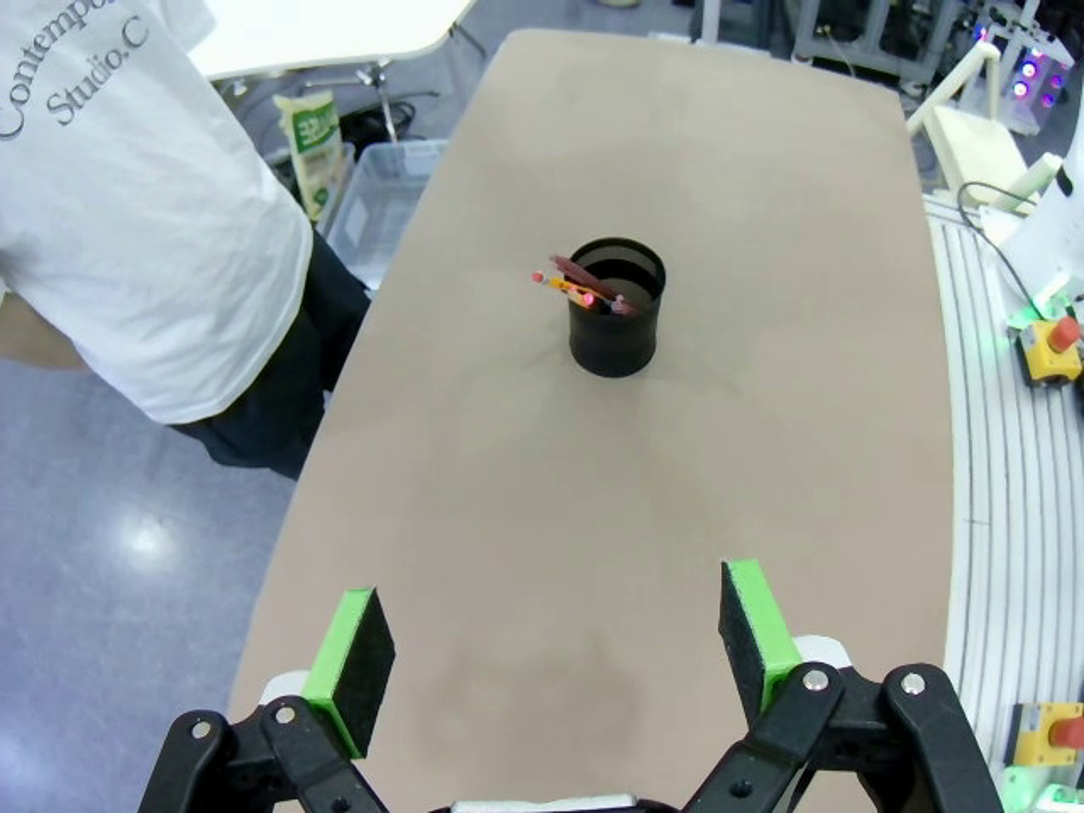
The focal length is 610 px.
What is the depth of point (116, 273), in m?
0.519
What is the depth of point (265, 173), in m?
0.685
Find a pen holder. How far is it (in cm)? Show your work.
Pixel: (612, 346)
Edges: (614, 377), (619, 238)
Apparent span = √((619 − 614)² + (377 − 238)²) = 139 px
Physical span ≈ 12.3 cm
Depth = focal length × physical span / apparent span = 610 × 12.3 / 139 = 54.0 cm
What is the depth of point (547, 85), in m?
0.746
